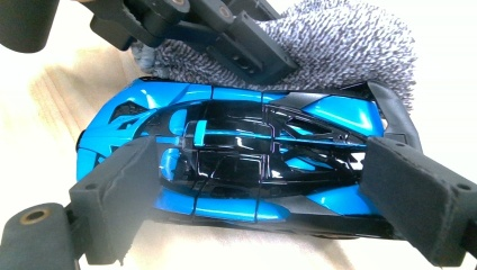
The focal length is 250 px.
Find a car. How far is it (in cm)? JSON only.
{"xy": [262, 149], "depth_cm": 9.4}
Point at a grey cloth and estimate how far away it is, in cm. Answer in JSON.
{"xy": [347, 42], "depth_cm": 10.9}
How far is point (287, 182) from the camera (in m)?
0.093
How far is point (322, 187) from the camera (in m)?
0.094
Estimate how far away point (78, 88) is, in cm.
15.0
